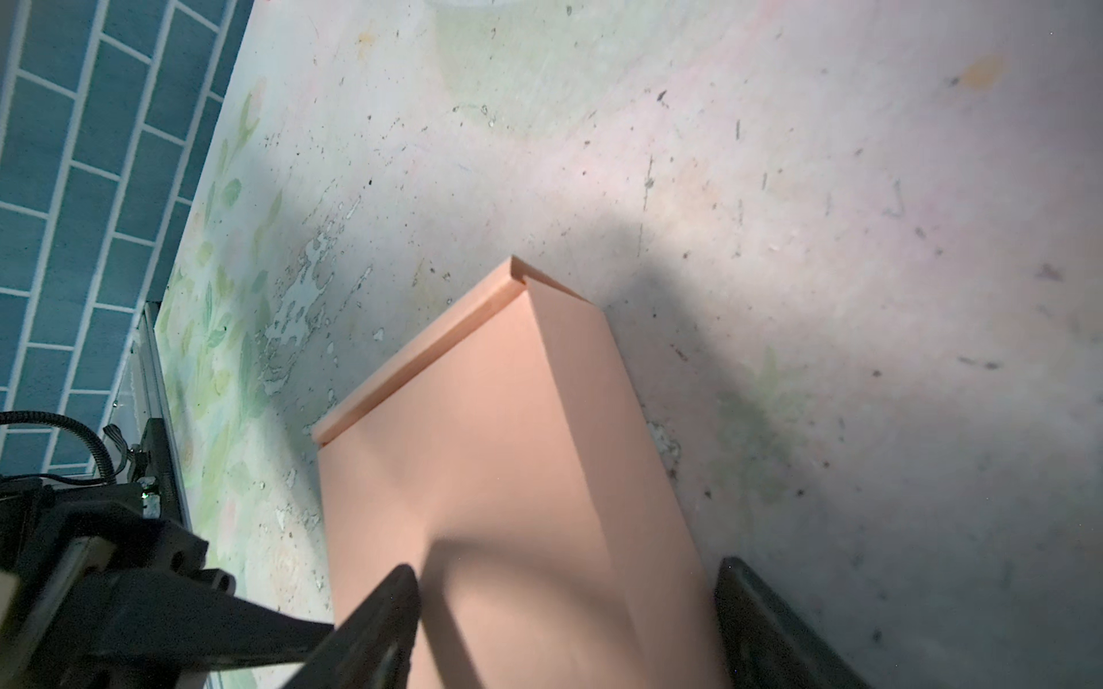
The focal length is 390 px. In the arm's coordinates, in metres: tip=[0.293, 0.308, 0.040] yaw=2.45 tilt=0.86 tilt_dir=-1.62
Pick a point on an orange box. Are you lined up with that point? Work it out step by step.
Orange box: pixel (492, 467)
Spot straight below the gripper: (556, 582)
Gap right in the picture: about -0.008 m
Gap up in the picture: about 0.026 m
Picture right, in the arm's axes = (cos(yaw), sin(yaw)) = (cos(2.45), sin(2.45)) = (-0.770, 0.638)
Picture up, in the arm's axes = (-sin(yaw), cos(yaw)) = (-0.638, -0.770)
Move = gap right * picture right + gap up * picture up = -0.008 * (-0.770, 0.638) + 0.026 * (-0.638, -0.770) = (-0.010, -0.025) m
Goal = tip + move = (0.293, 0.308) + (-0.010, -0.025) = (0.283, 0.283) m
Distance to move = sqrt((-0.010)^2 + (-0.025)^2) = 0.027 m
Lined up (within 0.02 m)? 0.027 >= 0.02, so no
